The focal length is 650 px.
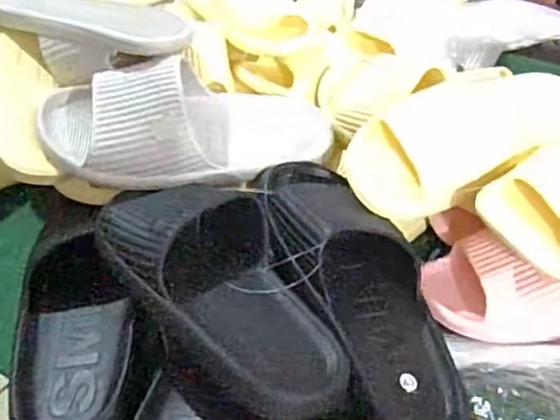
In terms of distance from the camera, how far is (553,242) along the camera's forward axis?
0.490 meters

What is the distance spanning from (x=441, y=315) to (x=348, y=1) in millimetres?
508

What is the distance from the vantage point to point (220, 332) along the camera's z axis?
472mm

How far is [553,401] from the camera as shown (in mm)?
477

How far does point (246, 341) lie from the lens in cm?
46.9

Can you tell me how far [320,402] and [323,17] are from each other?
53.5 centimetres

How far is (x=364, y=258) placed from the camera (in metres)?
0.511

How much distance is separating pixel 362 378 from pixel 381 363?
0.021 meters

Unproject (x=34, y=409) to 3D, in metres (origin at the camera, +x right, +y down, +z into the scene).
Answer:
(-0.177, 0.144, 0.490)

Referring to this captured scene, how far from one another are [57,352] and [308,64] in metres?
0.359

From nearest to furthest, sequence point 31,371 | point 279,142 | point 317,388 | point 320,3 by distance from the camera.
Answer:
point 317,388 → point 31,371 → point 279,142 → point 320,3

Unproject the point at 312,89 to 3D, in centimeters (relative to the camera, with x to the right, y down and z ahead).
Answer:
(3.5, -12.6, 66.8)

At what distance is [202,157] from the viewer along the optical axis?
1.867ft

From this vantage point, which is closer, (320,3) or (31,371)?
(31,371)

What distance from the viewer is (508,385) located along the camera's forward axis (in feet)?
1.621

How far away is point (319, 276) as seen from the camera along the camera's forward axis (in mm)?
484

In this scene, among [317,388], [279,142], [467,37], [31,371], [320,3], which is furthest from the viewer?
[320,3]

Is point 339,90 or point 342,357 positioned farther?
point 339,90

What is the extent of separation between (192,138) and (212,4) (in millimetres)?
227

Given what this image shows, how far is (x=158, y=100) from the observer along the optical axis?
56.2cm

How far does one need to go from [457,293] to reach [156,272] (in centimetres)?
25.9

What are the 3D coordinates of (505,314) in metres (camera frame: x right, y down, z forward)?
(0.185, 0.085, 0.517)

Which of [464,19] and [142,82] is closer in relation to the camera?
[142,82]
